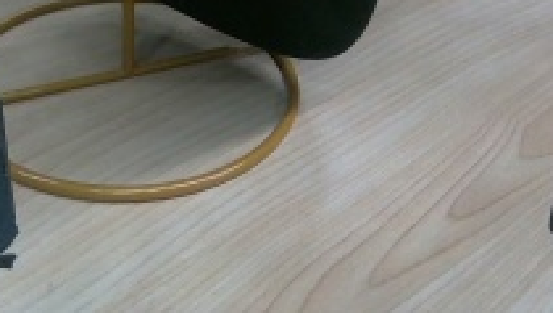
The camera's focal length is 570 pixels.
[request] Along the viewing direction, how far away is pixel (19, 288)?
[reply] 17.4 cm
[request] how far away is pixel (88, 43) from the camera in this shot
[reply] 27.7 cm
[request] Quick one: depth of pixel (77, 19)?
[reply] 29.1 cm
[request] Report the depth value at pixel (38, 59).
[reply] 26.1 cm
